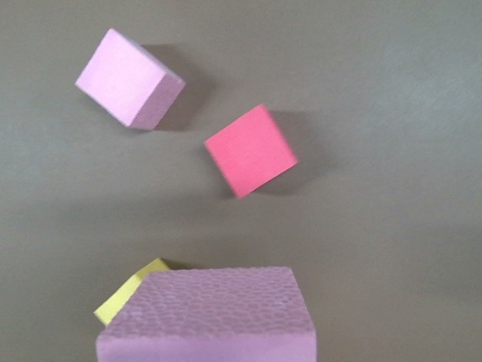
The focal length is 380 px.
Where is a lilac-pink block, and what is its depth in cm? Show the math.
Pixel: (202, 336)
Edges: (96, 344), (315, 338)
Size in pixels = sqrt((315 - 96)^2 + (344 - 338)^2) = 219 px
Physical size: about 5.8 cm
Distance = focal length * physical size / size in pixels = 380 * 5.8 / 219 = 10.1 cm
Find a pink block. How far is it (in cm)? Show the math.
Pixel: (123, 76)
Edges: (93, 57), (166, 110)
Size in pixels = sqrt((166 - 93)^2 + (110 - 57)^2) = 90 px
Physical size: about 7.9 cm
Distance = focal length * physical size / size in pixels = 380 * 7.9 / 90 = 33.4 cm
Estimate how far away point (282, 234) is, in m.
0.40
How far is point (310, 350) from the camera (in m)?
0.10
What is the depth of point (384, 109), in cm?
35.8
